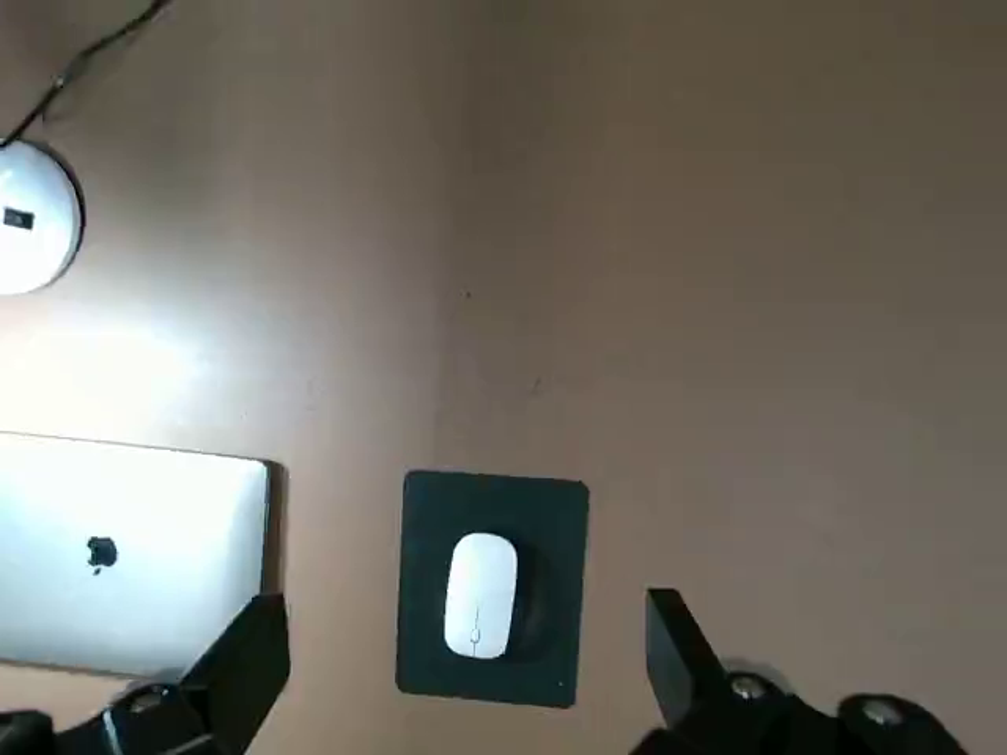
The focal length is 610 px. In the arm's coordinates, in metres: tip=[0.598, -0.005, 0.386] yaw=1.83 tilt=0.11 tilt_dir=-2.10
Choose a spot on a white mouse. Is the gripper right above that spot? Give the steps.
White mouse: at (483, 562)
Where the gripper would land: (530, 424)
Gap right in the image ≈ -0.040 m
Gap up in the image ≈ -0.118 m
Image right, in the arm's axes = (cos(yaw), sin(yaw)) = (cos(1.83), sin(1.83)) = (-0.256, 0.967)
Image up, in the arm's axes = (-sin(yaw), cos(yaw)) = (-0.967, -0.256)
Move = gap right × image right + gap up × image up = -0.040 × (-0.256, 0.967) + (-0.118) × (-0.967, -0.256) = (0.124, -0.008) m
Goal = tip + move = (0.598, -0.005) + (0.124, -0.008) = (0.722, -0.013) m
Distance to move = √(0.124² + (-0.008)²) = 0.124 m
Lined up (within 0.02 m)? 0.124 ≥ 0.02, so no
